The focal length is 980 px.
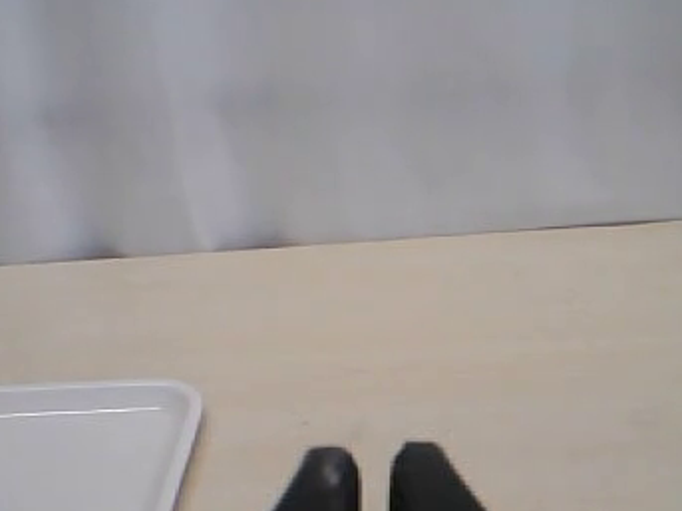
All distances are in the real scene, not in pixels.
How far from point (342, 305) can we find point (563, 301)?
126 mm

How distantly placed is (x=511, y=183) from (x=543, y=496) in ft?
0.849

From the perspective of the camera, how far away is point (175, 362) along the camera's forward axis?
52.8 cm

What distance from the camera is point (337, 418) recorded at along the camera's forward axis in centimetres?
47.1

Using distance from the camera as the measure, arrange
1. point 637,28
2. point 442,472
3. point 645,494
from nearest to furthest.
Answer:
point 442,472 → point 645,494 → point 637,28

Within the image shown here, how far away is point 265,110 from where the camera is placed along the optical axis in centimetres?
59.5

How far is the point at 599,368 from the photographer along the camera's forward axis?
19.41 inches

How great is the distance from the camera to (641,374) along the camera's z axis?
48.5 cm

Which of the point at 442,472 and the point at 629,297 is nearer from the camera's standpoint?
the point at 442,472

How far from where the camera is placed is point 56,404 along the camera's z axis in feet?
1.625

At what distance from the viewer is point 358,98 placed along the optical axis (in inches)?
23.33

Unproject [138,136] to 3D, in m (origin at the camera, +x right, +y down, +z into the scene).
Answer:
(-0.124, -0.073, 0.602)

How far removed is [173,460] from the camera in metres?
0.444

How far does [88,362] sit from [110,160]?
0.460 feet

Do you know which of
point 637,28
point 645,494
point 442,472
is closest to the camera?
point 442,472

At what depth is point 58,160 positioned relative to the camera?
1.999 feet

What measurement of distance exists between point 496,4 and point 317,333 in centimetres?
21.3

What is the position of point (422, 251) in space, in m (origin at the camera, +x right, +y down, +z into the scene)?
(0.052, -0.002, 0.626)

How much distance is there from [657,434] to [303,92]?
284mm

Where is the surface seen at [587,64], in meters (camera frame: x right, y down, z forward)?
(0.145, -0.112, 0.584)

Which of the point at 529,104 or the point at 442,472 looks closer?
the point at 442,472

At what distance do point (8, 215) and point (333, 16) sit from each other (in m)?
0.243

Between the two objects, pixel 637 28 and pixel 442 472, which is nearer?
pixel 442 472
